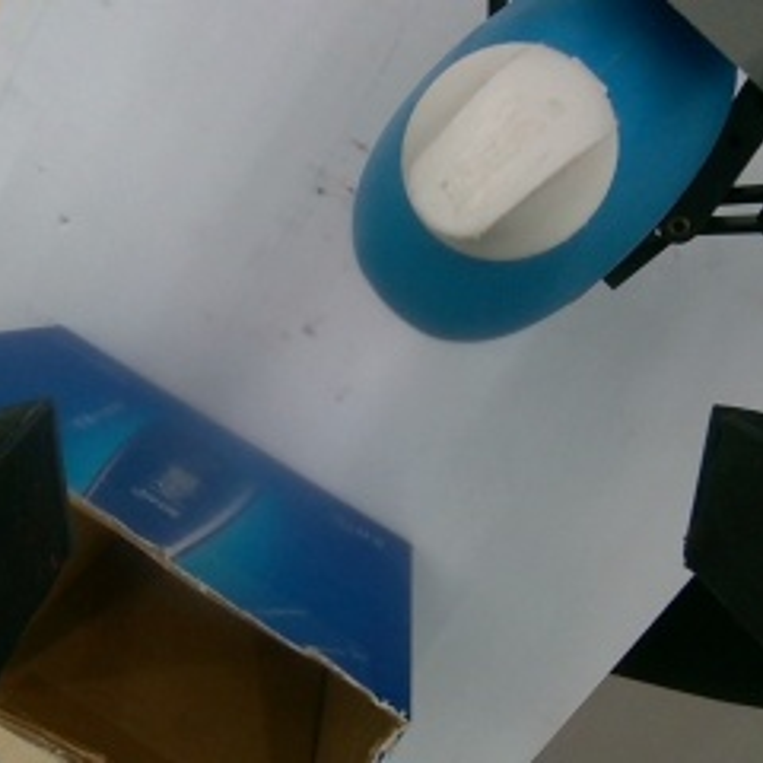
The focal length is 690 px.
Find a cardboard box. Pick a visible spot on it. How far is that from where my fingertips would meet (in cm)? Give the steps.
Where the fingertips would meet: pixel (364, 427), depth ≈ 11.4 cm
Cardboard box: pixel (214, 653), depth ≈ 37.2 cm
Forward = object depth - fingertip depth = 37.2 - 11.4 = 25.8 cm
Right of the fingertips ≈ -5.9 cm
Down from the fingertips ≈ 13.9 cm
Distance = √(forward² + right² + down²) = √(25.8² + (-5.9)² + 13.9²) = 29.9 cm
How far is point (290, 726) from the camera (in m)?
0.353
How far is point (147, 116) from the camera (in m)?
0.385
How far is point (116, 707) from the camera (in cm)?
30.2
